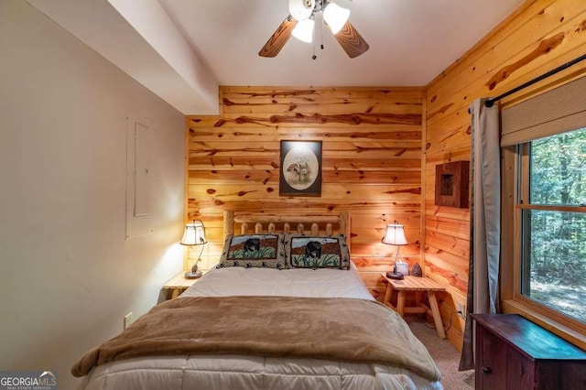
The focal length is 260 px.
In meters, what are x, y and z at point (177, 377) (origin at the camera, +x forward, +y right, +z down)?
(1.08, -0.49, 0.77)

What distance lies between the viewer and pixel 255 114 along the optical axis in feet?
10.2

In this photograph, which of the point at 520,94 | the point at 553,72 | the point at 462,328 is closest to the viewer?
the point at 553,72

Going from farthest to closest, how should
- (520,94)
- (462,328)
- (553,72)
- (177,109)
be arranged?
(177,109), (462,328), (520,94), (553,72)

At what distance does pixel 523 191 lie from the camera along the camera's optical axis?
175 cm

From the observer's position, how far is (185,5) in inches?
68.1

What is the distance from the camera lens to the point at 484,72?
2064 mm

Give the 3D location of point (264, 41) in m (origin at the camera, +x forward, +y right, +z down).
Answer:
(2.16, -0.24, -1.29)

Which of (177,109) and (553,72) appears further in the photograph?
(177,109)

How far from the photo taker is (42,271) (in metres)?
1.40

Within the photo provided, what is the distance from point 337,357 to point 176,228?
7.90 ft

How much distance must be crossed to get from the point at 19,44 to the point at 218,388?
1902 mm

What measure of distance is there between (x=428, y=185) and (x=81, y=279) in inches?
129

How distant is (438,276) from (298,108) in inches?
95.8

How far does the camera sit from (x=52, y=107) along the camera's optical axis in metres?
1.46

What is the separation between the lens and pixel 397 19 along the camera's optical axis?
1866mm

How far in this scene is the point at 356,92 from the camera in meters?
3.07

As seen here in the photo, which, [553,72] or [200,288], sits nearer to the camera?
[553,72]

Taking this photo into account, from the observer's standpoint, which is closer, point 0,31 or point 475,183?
point 0,31

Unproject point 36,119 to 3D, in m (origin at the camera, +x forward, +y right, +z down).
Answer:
(1.37, -1.37, -0.40)

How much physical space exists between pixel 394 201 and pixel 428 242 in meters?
0.59

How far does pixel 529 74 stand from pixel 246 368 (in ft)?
7.77

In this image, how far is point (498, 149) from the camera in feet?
5.90
